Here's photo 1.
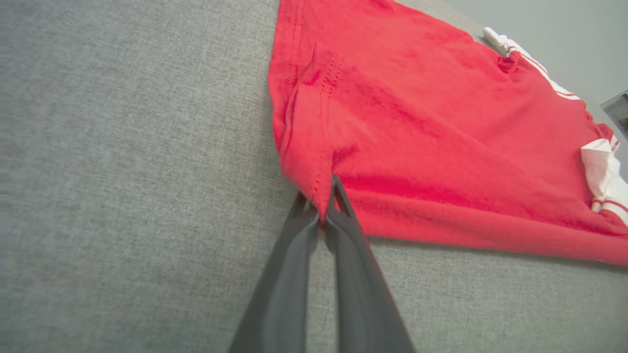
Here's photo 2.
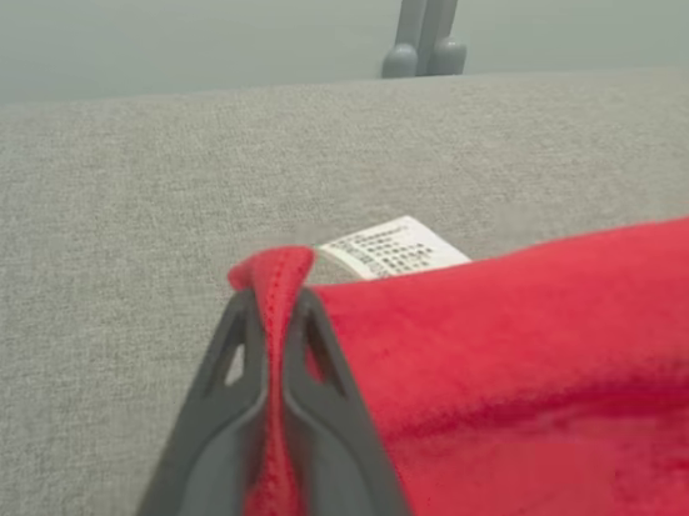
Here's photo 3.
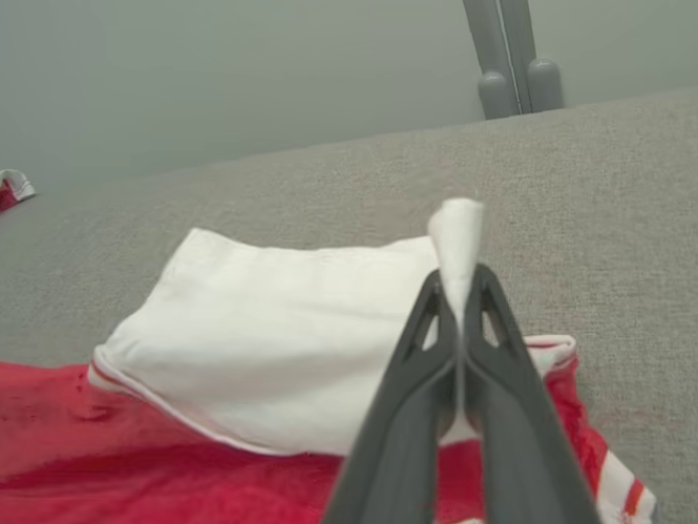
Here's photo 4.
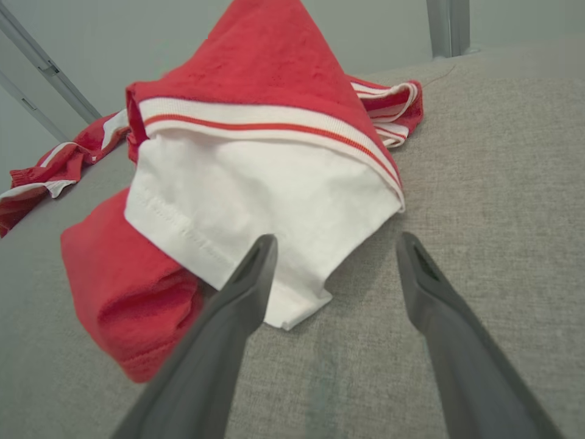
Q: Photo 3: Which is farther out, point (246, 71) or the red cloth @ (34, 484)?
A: point (246, 71)
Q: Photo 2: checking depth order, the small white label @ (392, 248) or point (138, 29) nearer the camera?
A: the small white label @ (392, 248)
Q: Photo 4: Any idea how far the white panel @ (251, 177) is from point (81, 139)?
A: 514 mm
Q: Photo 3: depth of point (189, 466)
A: 227 mm
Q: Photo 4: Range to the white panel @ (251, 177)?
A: 133 mm
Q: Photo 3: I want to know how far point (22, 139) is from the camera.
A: 886 mm
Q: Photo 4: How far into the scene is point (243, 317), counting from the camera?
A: 83 mm
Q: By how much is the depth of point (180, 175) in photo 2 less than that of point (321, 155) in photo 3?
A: 127 mm
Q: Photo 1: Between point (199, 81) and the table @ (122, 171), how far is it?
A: 55 mm
